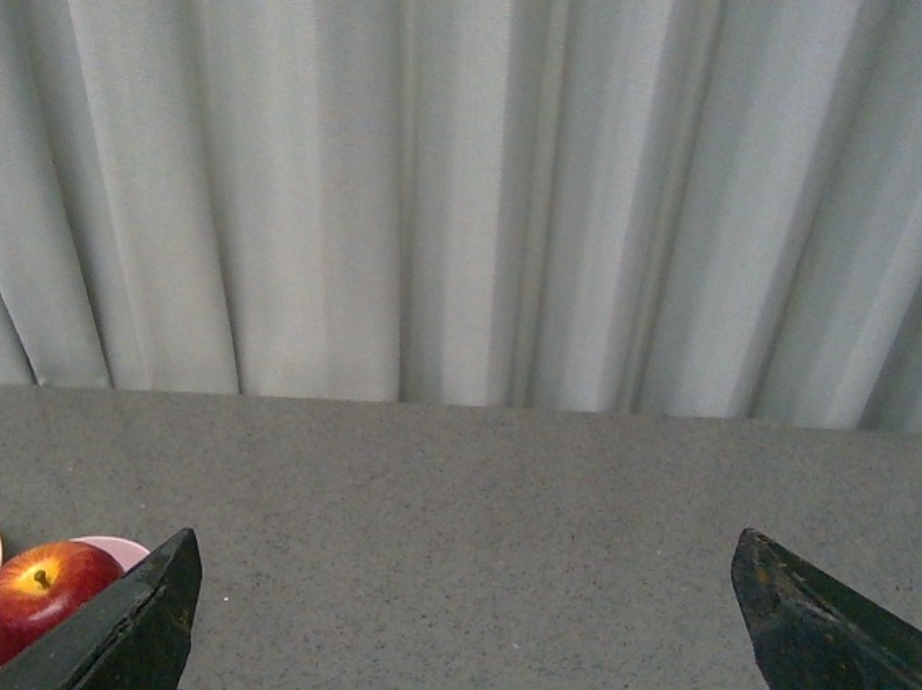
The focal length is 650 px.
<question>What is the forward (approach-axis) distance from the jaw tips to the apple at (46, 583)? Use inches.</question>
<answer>7.4</answer>
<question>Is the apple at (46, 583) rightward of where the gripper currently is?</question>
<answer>No.</answer>
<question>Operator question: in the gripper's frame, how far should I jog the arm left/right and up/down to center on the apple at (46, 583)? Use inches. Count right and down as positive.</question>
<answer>-8.3, 8.1</answer>
